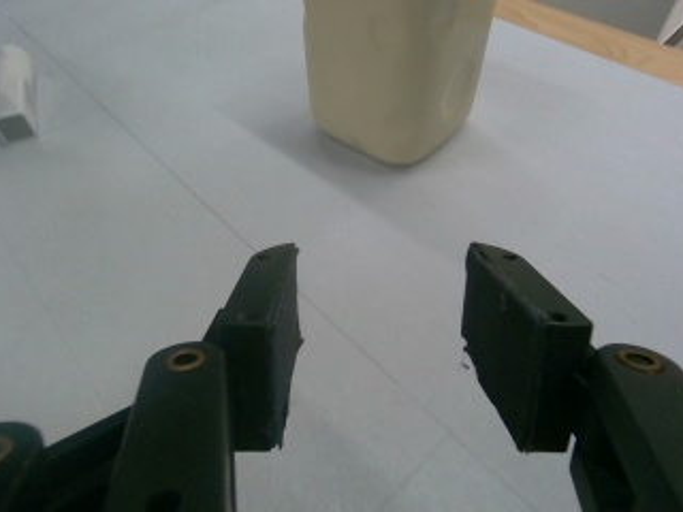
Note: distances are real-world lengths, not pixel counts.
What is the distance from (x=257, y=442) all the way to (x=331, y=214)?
0.179 meters

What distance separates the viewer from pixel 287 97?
32.2 centimetres

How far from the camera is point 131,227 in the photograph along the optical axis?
0.247 meters

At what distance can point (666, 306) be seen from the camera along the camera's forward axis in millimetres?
207

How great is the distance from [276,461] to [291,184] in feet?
0.493

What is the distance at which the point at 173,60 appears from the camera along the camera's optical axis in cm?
35.8

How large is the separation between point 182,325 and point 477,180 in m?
0.174

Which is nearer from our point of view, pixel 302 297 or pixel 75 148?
pixel 302 297

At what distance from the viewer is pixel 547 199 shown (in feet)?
0.824

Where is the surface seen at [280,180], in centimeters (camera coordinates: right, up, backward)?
(-3.5, 4.4, -26.7)

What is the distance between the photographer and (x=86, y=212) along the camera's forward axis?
0.255 m

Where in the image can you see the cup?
(398,73)

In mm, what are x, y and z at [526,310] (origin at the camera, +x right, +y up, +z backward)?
(30, -9, -76)

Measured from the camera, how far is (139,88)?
0.334 m

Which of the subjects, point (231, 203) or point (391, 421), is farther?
point (231, 203)

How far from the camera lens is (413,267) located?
0.735 feet

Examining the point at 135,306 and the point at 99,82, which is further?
the point at 99,82

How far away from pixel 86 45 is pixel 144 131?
0.470 ft
